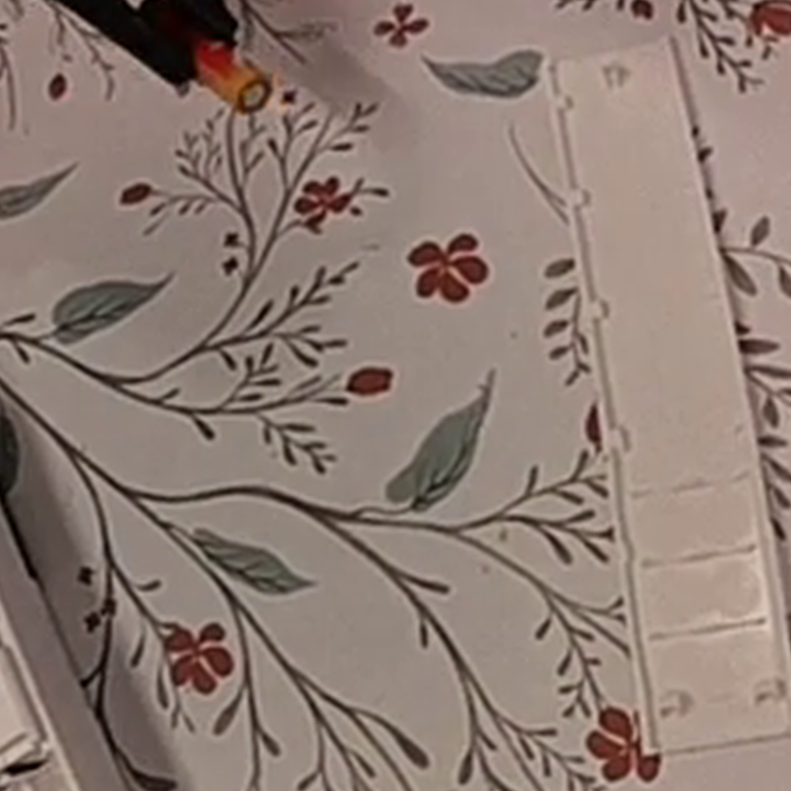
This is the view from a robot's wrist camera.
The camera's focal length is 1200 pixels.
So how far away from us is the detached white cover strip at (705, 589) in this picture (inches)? 8.4 in.
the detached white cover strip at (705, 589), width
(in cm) 2.7 cm.
